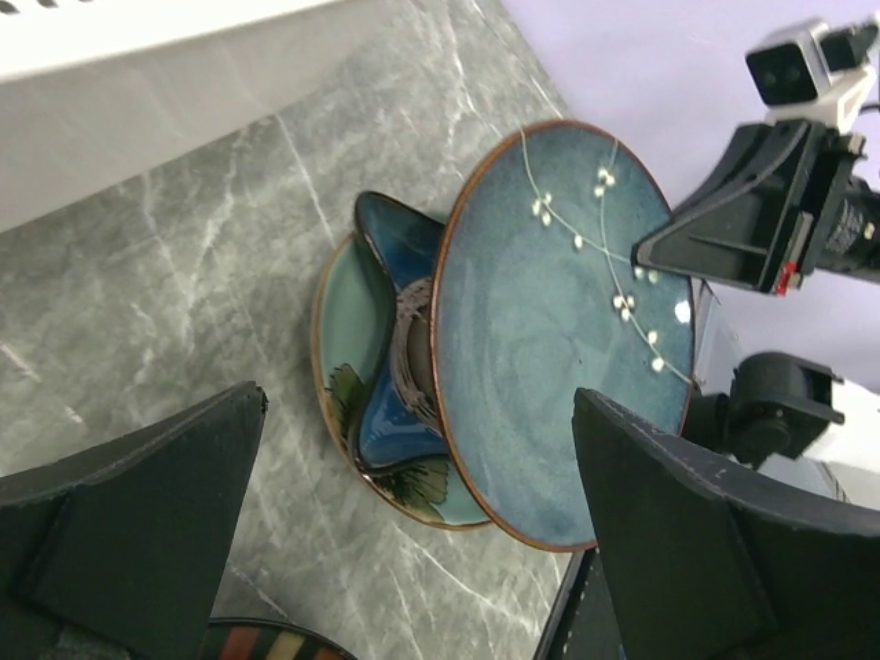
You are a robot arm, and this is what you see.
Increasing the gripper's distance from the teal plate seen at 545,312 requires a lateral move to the left.
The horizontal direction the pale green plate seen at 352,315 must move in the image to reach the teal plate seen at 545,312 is right.
